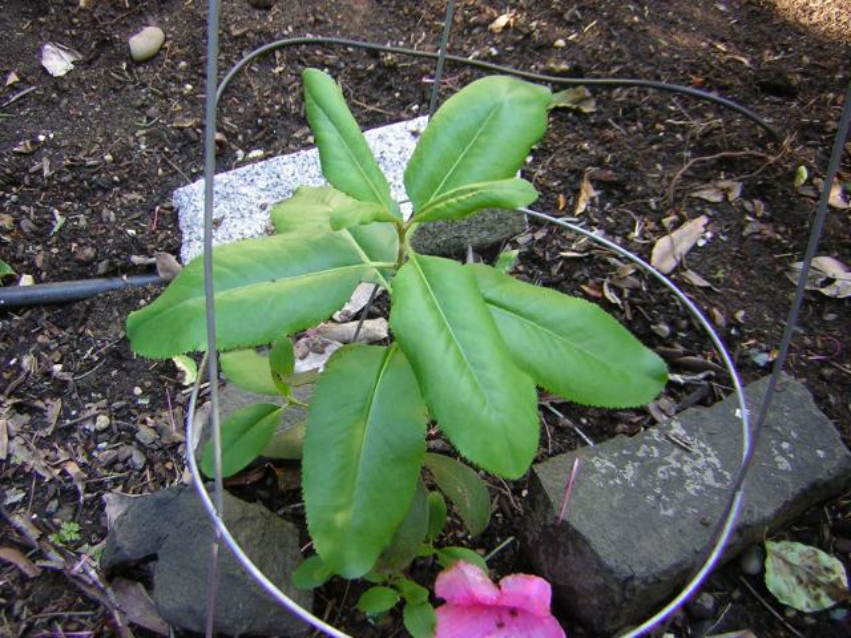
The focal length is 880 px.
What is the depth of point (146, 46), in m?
0.897
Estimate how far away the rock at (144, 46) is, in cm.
90.8
